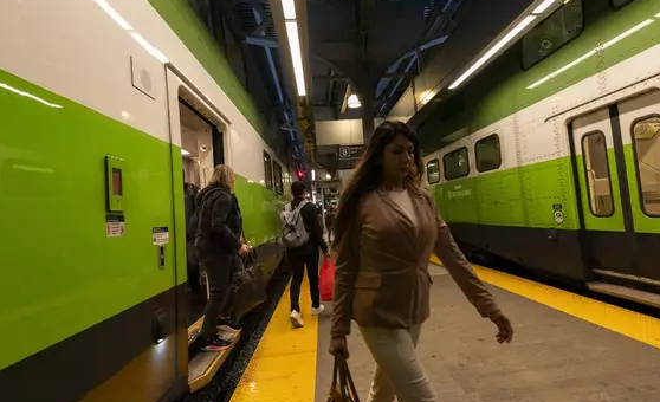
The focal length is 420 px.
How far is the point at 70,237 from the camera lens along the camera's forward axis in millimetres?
1683

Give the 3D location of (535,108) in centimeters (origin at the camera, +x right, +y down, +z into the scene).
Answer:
(272, -123, 547)

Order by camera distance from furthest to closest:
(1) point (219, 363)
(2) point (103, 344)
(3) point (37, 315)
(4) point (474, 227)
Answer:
1. (4) point (474, 227)
2. (1) point (219, 363)
3. (2) point (103, 344)
4. (3) point (37, 315)

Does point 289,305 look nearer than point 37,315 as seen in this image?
No

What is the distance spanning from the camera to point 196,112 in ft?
12.8

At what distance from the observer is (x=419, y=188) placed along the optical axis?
6.57 feet

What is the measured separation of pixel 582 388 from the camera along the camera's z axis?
2.84 metres

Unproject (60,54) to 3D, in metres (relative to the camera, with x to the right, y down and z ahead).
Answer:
(-1.09, -0.59, 1.73)

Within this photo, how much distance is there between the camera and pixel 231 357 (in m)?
4.31

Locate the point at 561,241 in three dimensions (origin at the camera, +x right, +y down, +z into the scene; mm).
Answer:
(2908, 512, 5204)

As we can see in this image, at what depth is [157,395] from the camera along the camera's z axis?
2.46m

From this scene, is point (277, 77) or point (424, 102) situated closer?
point (424, 102)

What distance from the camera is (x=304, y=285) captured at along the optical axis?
24.8 ft

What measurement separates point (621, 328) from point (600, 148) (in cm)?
200

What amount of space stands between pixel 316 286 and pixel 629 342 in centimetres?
318

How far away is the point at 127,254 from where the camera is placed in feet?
6.92

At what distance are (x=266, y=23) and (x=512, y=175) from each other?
4385 mm

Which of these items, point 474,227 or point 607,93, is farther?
point 474,227

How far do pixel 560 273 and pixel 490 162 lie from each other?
219 cm

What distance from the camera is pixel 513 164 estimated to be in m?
6.07

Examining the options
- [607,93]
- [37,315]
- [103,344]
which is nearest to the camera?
[37,315]

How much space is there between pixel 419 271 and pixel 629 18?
3.93 meters

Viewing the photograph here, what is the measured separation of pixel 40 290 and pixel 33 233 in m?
0.20
